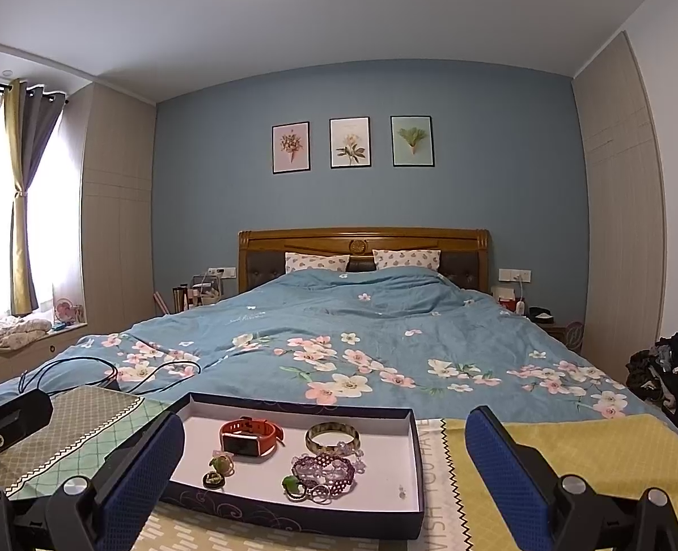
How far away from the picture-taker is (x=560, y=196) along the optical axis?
2214mm

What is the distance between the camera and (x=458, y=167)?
235.9 cm

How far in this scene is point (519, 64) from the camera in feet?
7.068

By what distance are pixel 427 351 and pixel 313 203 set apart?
5.829 feet

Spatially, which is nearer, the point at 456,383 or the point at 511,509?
the point at 511,509

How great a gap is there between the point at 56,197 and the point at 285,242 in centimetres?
194.5

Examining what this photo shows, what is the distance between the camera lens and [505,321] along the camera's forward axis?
1355mm

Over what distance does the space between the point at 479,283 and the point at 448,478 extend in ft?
7.114

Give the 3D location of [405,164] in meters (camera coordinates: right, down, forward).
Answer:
(0.486, -0.819, 2.428)

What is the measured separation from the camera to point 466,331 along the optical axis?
1.249m

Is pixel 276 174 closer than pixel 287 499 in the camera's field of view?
No

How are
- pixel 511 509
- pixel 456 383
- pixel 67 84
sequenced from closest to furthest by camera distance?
pixel 511 509, pixel 456 383, pixel 67 84

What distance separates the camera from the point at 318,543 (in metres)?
0.212

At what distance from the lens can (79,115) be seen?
1993 millimetres

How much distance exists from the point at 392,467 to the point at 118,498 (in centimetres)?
32.4

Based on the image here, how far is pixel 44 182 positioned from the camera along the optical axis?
1916 mm

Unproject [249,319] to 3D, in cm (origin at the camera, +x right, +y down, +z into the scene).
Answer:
(-32.9, 15.8, 124.2)

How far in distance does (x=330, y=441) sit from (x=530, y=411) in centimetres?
44.2

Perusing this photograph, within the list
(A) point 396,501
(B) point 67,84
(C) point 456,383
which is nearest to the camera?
(A) point 396,501

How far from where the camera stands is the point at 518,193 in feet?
7.489

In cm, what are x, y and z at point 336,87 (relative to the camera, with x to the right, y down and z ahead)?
(-0.4, -149.8, 248.0)

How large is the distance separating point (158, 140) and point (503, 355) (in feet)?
10.680

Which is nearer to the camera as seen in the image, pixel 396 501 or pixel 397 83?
pixel 396 501
